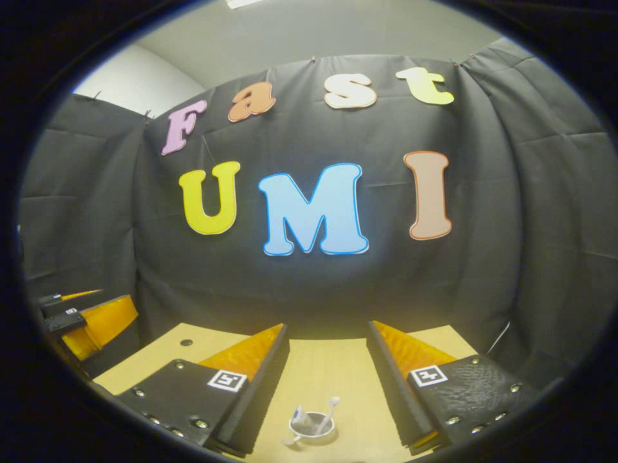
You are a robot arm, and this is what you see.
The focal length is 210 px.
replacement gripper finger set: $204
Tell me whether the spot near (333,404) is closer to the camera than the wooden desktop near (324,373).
yes
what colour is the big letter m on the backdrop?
the letter m is blue.
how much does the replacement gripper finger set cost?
it costs $204.
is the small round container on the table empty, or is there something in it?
it's not empty, there's something light-coloured sticking out of it.
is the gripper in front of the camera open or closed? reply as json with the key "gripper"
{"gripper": "open"}
